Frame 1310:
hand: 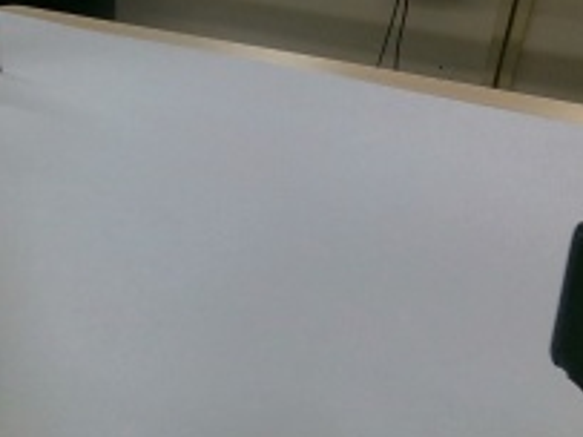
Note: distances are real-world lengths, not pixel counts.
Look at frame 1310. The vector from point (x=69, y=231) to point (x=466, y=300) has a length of 6.4 in.
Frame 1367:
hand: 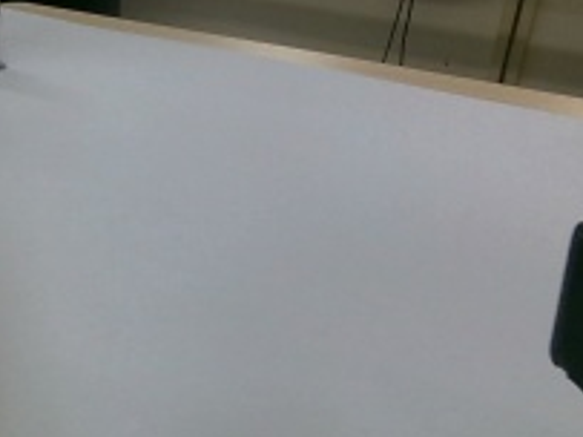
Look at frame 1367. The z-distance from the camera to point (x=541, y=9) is 57.4 in.
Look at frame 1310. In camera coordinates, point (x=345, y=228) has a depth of 11.2 in.
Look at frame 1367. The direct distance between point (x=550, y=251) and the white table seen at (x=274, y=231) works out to 4.4 in.
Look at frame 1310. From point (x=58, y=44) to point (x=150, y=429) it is 16.3 in.
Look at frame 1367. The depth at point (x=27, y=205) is 10.8 in.
